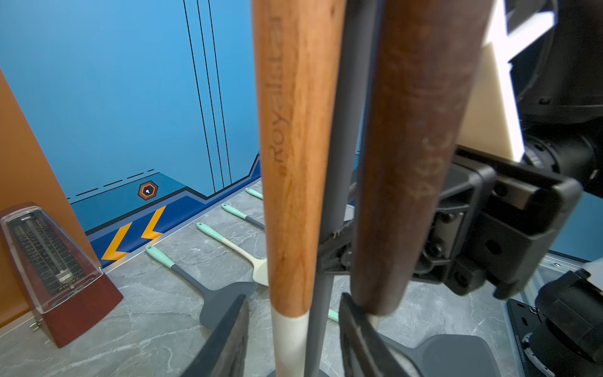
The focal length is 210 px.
1. From the wrist camera view, how far is the spatula at [260, 263] from the fingertips, in mm? Just the number.
393
2. Looking at the gripper, is the wooden handle at [432, 32] off to its left or its right?
right
